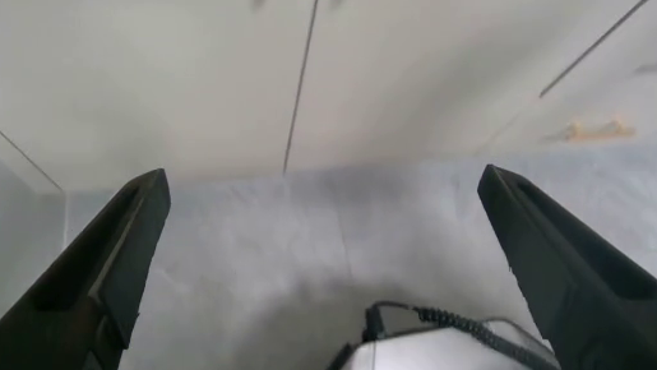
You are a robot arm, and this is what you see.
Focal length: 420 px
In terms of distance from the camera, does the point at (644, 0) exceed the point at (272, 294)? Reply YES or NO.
NO
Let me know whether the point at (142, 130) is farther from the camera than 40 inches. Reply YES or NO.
NO
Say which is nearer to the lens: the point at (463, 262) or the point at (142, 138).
The point at (142, 138)
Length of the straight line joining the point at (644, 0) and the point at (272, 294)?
Approximately 27.8 inches
